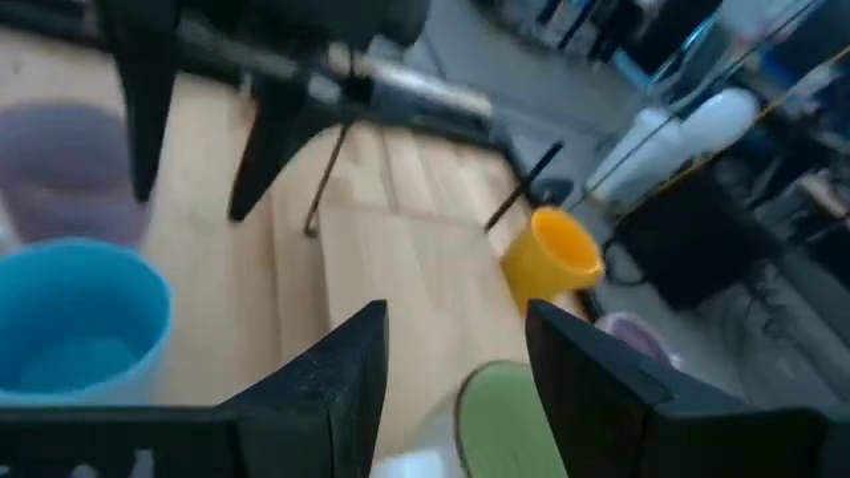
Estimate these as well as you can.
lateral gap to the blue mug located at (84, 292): left: 21.0 centimetres
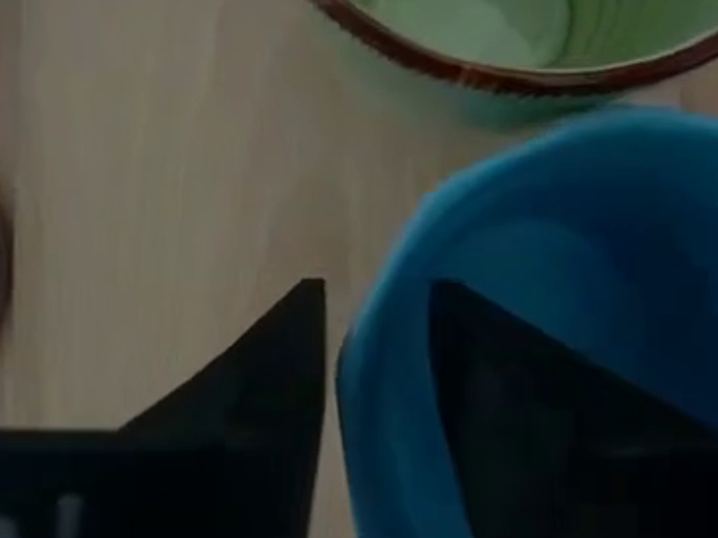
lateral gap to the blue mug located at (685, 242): right: 5.6 centimetres
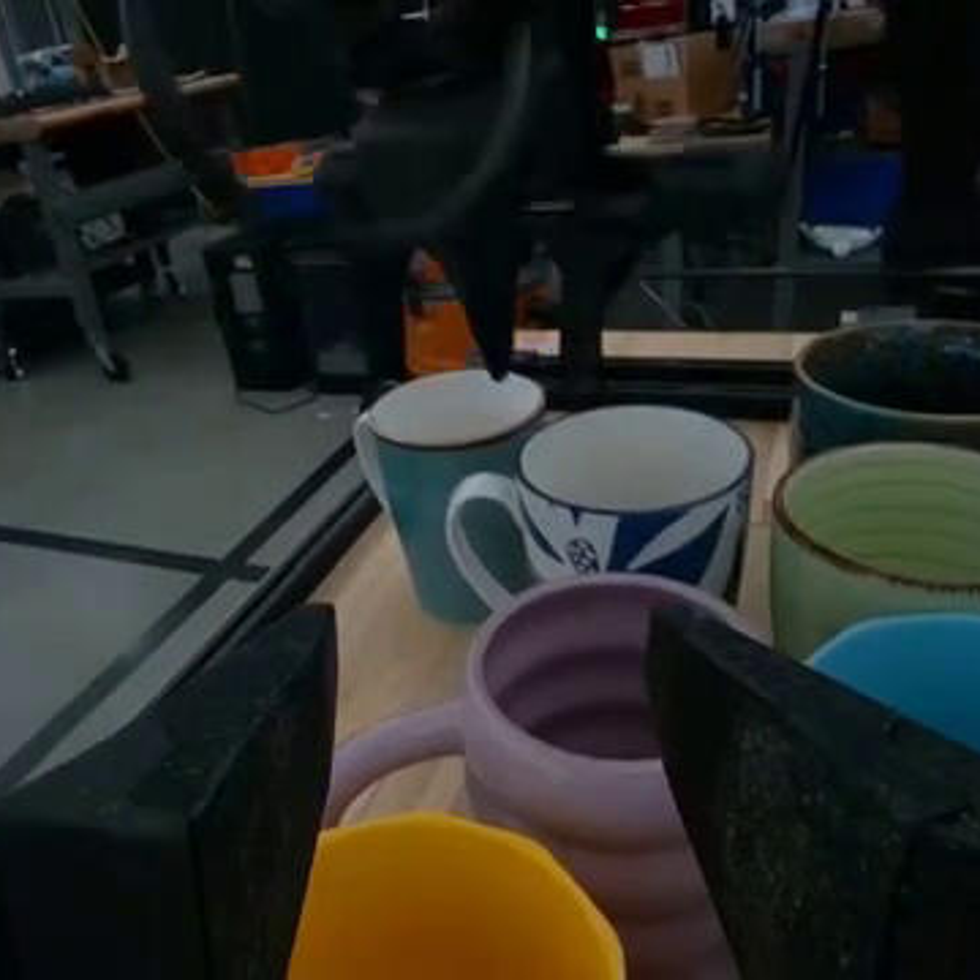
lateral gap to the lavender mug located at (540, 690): right: 2.3 centimetres
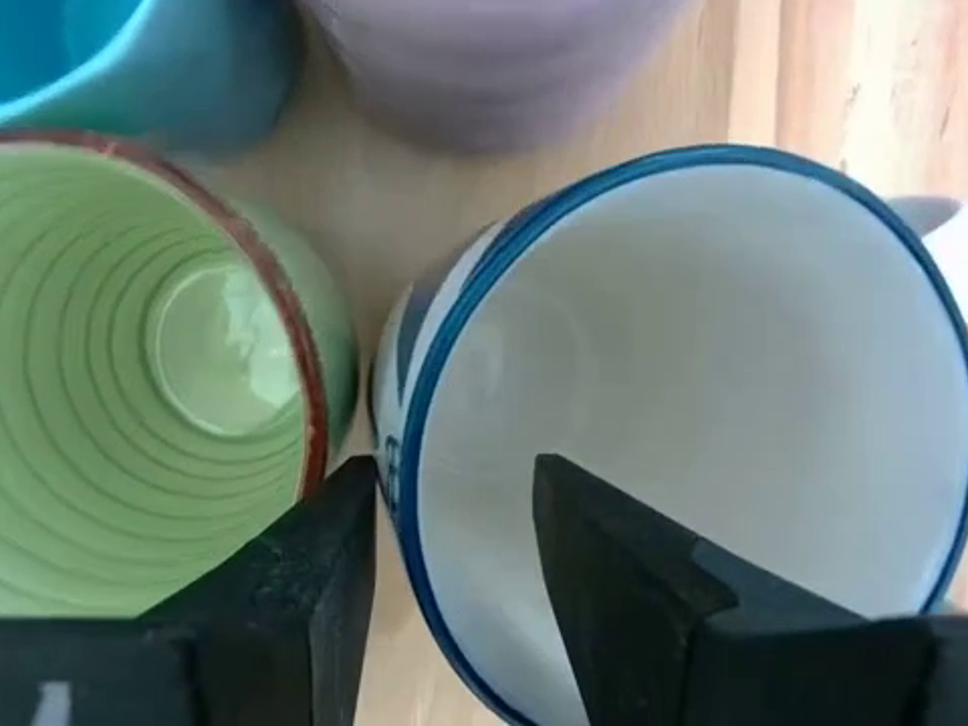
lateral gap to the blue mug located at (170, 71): left: 5.4 centimetres
